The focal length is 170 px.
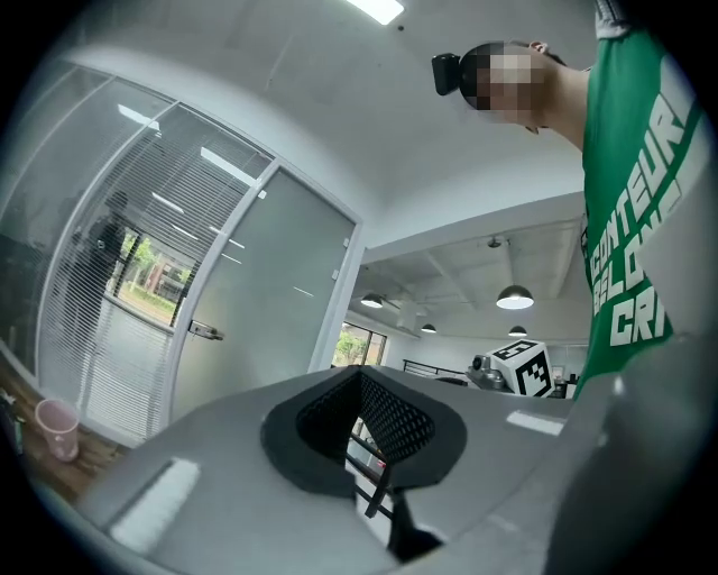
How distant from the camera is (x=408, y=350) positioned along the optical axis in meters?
6.642

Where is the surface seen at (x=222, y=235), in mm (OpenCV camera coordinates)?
(-862, -311, 886)

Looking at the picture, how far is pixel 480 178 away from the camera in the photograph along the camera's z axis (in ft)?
3.372

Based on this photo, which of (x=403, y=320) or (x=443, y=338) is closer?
(x=403, y=320)

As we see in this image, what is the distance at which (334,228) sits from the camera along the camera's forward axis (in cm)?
150.3

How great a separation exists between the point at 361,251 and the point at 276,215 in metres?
0.829

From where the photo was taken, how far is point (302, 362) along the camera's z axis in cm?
121.2

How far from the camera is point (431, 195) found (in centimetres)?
137.6

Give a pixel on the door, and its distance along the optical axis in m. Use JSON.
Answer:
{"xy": [269, 304], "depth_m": 1.106}

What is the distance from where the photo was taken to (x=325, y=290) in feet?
4.599

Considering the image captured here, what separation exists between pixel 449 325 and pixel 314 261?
20.606 ft

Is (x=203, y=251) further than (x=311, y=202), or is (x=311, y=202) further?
(x=311, y=202)

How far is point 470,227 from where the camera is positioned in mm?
1065

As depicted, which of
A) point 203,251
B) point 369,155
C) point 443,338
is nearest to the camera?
point 203,251

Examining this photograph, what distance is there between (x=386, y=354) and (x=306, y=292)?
6.401 meters

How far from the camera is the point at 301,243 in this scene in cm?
128.8

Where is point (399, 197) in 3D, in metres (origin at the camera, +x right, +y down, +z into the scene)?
(0.471, -0.989, 1.769)

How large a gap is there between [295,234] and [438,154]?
1829mm
